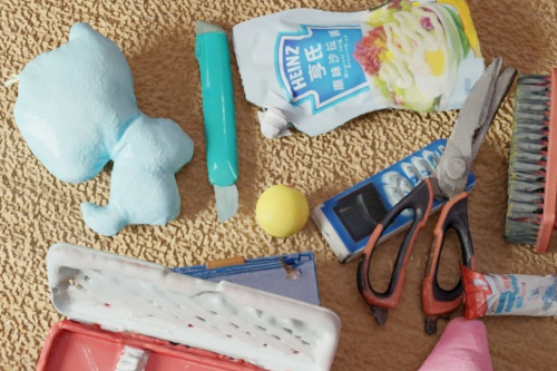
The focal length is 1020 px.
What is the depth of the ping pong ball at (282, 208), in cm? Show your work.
Edge pixels: (254, 211), (309, 211)
Physical size parallel to the image plane ≈ 4.2 cm
Apparent size = 309 - 254 = 55 px
Distance from the camera = focal length × physical size / apparent size = 1020 × 4.2 / 55 = 77.9 cm
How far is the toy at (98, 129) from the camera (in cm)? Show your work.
Edge pixels: (39, 54), (169, 221)
Physical size parallel to the image plane ≈ 16.4 cm
Apparent size = √((169 - 39)² + (221 - 54)²) = 212 px
Distance from the camera = focal length × physical size / apparent size = 1020 × 16.4 / 212 = 78.9 cm
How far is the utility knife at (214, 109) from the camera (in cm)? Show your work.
Edge pixels: (209, 22), (229, 218)
Physical size parallel to the image plane ≈ 15.8 cm
Apparent size = √((229 - 209)² + (218 - 22)²) = 197 px
Distance from the camera = focal length × physical size / apparent size = 1020 × 15.8 / 197 = 81.8 cm
